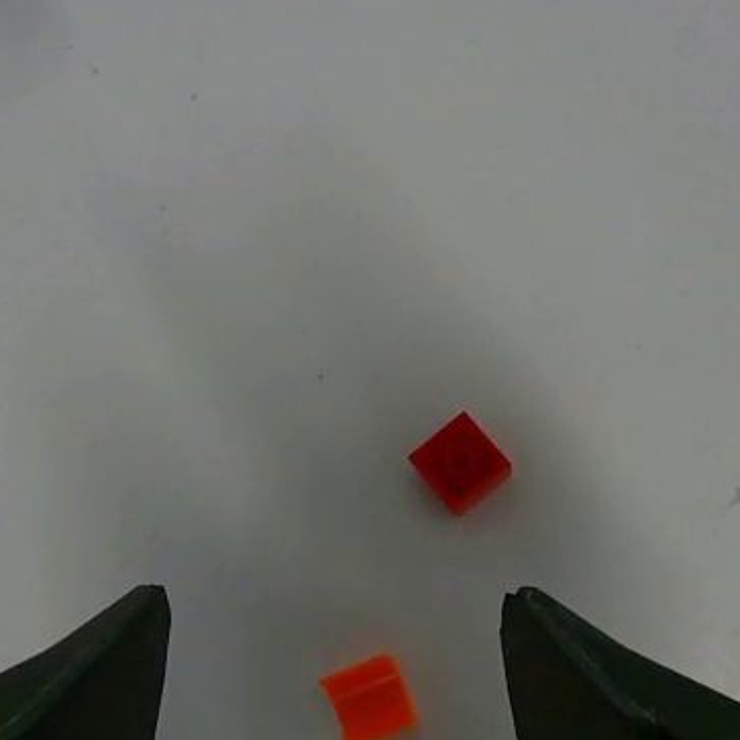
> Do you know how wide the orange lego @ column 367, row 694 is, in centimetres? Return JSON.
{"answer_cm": 1.5}
